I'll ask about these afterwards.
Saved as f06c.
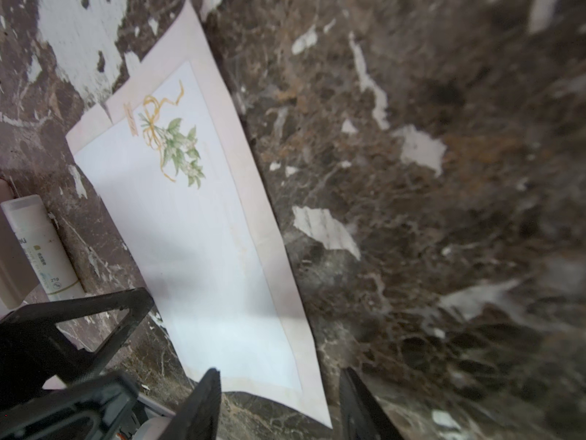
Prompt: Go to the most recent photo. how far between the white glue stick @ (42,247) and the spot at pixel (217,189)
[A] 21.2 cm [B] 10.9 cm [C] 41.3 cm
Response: A

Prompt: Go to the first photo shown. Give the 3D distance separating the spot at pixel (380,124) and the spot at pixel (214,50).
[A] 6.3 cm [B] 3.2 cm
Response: A

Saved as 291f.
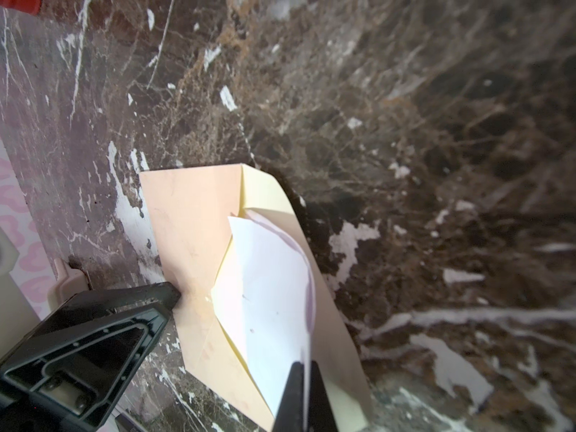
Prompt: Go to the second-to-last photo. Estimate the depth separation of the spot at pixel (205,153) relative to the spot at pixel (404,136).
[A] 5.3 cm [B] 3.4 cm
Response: B

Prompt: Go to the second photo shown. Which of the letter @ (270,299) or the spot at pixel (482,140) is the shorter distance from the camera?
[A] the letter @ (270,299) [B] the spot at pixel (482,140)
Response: B

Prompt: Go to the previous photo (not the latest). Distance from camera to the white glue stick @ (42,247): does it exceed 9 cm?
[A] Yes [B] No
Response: A

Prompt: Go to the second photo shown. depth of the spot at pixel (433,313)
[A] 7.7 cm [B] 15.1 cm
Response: A

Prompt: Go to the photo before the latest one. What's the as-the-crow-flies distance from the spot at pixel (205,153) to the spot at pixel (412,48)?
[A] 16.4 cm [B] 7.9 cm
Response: B

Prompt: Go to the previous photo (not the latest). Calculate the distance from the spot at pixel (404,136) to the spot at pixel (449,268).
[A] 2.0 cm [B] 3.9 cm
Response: B

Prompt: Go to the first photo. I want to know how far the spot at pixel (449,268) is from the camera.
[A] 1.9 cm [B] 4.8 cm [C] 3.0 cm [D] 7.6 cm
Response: D

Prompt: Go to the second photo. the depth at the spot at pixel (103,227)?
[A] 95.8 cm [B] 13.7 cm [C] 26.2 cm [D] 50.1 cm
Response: C

